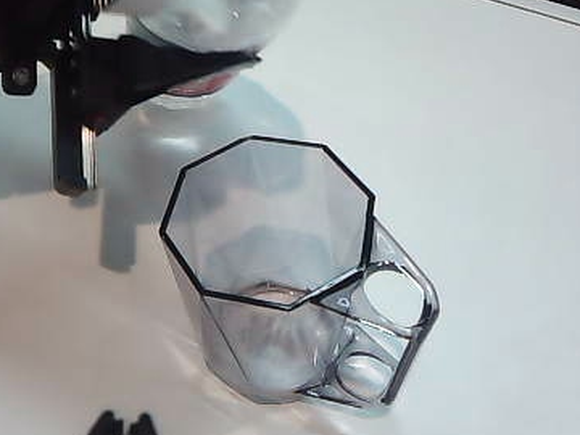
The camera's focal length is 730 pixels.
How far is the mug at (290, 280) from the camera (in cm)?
31.7
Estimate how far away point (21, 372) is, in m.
0.356
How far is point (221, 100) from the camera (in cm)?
46.4
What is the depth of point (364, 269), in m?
0.259
